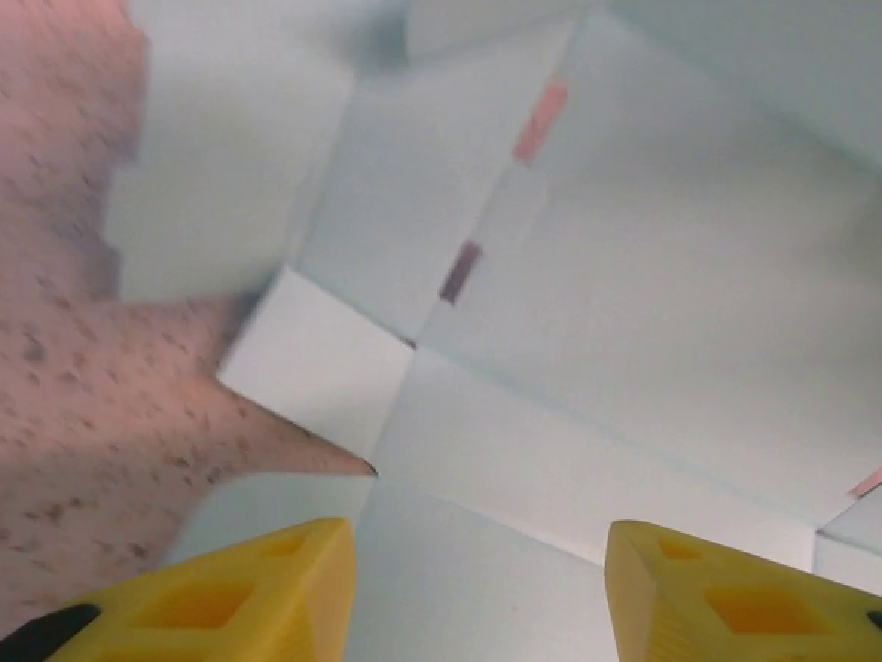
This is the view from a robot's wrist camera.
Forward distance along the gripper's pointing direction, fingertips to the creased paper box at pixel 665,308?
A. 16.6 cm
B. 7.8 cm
B. 7.8 cm
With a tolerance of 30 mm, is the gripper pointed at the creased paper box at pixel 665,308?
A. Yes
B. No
B. No
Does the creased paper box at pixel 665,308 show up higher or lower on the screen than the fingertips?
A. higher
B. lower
A. higher
